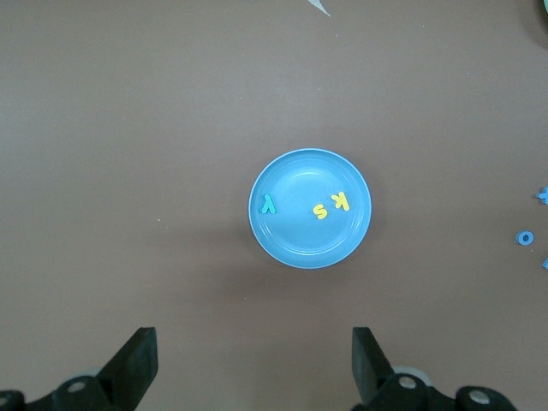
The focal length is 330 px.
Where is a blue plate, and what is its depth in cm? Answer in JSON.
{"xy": [311, 197], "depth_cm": 55.0}
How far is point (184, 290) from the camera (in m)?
0.584
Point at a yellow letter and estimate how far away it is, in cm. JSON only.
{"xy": [320, 211], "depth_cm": 55.2}
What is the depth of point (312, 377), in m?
0.610
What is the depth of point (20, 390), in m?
0.614
